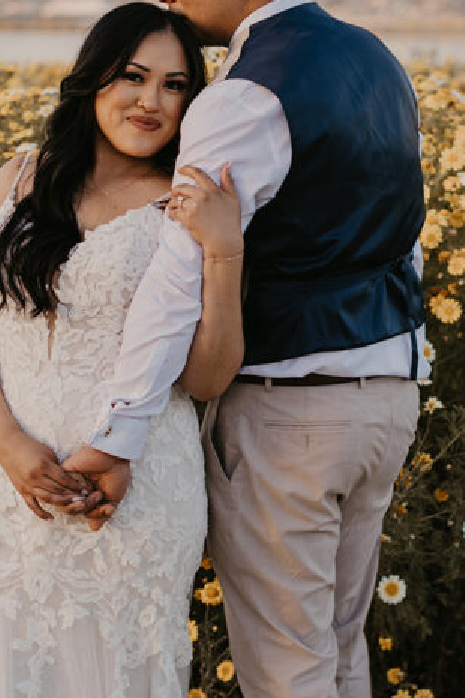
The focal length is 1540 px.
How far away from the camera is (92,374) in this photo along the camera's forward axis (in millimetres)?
3125

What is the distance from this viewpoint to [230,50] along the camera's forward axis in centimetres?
322

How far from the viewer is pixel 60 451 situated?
10.3ft

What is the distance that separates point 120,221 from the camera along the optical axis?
313cm

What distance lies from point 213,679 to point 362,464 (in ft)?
3.31

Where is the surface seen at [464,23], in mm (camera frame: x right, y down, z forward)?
(6614, -9295, 43976)

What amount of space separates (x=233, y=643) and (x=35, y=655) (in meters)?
0.50

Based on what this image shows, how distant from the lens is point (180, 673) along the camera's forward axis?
10.8 ft

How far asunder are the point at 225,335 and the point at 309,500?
44 centimetres

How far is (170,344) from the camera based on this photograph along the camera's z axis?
297 centimetres

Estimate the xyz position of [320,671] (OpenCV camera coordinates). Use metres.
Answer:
(0.19, 0.68, 3.31)

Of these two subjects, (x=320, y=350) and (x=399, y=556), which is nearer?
(x=320, y=350)

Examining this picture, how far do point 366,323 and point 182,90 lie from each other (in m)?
0.61

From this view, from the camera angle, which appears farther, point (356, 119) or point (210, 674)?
point (210, 674)

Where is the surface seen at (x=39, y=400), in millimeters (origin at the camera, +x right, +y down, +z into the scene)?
(-395, 104, 3152)

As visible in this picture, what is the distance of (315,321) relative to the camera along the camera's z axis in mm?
3133

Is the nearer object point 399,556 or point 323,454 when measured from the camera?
point 323,454

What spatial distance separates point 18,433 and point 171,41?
2.81ft

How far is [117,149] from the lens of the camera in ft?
10.6

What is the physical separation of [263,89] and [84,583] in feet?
3.47

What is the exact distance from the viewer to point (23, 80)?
7837 mm
